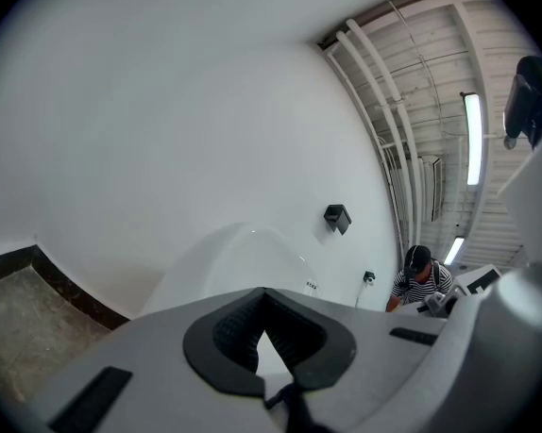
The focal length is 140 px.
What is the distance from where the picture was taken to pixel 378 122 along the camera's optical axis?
170.4 cm

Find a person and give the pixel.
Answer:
(421, 278)

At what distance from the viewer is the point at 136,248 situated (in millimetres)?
363

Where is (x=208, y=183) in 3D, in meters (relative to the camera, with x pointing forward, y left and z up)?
(0.515, 0.242, 0.129)

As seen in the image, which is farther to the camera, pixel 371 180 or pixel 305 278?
pixel 371 180

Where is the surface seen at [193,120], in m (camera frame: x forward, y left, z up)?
(0.468, 0.310, 0.392)

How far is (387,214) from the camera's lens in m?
1.756

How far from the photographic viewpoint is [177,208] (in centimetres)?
45.1

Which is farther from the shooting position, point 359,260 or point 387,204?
point 387,204

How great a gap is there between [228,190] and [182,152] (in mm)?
231

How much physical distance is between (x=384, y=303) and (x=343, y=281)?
2202 millimetres

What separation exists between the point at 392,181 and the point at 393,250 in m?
1.163

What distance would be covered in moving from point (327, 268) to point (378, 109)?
2354 millimetres

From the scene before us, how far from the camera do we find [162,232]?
1.373 ft

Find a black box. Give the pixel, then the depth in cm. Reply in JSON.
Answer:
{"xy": [338, 218], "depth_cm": 83.3}

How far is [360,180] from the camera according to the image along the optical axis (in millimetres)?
1229

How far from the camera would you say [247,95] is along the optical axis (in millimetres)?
596

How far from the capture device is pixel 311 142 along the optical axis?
85.5cm

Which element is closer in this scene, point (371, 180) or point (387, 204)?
point (371, 180)
